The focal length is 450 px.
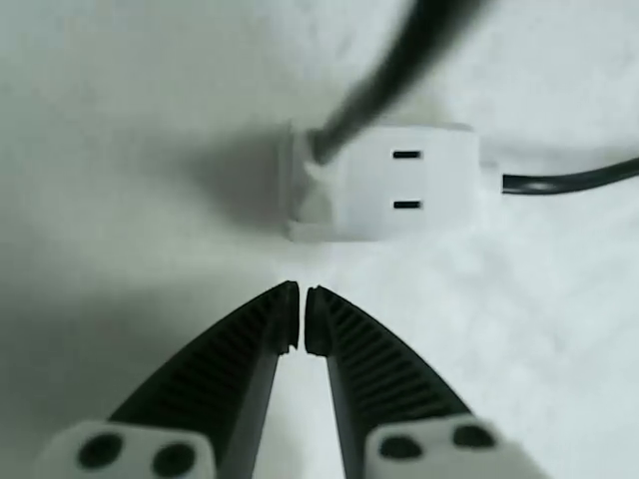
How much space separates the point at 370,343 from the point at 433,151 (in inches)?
2.14

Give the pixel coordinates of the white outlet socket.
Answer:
(439,179)

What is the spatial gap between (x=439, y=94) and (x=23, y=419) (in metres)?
0.171

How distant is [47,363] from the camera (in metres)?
0.146

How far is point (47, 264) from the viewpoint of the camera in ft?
0.456

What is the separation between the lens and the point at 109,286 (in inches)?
5.56

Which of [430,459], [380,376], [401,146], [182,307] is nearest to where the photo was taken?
[430,459]

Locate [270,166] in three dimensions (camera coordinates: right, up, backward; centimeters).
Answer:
(-1.8, 2.2, -13.4)

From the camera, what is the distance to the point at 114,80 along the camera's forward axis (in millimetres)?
127

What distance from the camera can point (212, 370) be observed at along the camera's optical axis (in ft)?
0.315

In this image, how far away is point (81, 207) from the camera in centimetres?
13.5

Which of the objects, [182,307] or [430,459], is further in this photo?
[182,307]

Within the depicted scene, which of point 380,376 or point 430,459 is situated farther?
point 380,376

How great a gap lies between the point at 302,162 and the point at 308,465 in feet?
0.352

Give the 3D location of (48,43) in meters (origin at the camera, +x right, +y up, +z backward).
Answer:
(-0.078, 0.055, -0.124)

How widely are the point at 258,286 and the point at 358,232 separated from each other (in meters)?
0.039

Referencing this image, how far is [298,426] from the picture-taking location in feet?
0.512

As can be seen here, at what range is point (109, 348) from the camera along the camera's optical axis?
5.74 inches
